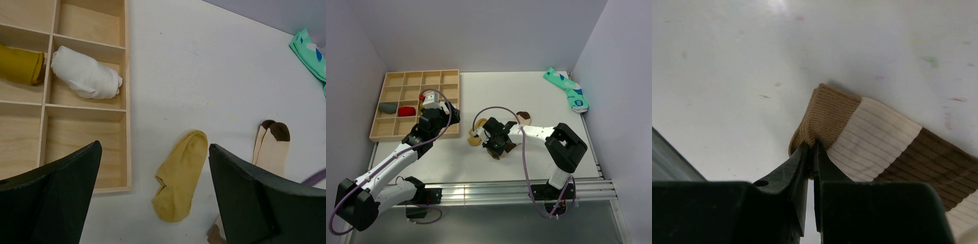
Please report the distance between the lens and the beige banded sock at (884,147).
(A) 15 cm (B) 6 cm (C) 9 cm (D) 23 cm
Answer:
(A) 15 cm
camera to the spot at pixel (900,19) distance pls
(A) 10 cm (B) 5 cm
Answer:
(A) 10 cm
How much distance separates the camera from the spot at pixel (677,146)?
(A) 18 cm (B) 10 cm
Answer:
(A) 18 cm
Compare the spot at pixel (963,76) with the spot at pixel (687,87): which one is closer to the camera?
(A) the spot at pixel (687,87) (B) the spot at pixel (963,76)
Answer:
(B) the spot at pixel (963,76)
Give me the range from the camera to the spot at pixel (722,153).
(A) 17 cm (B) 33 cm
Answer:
(A) 17 cm
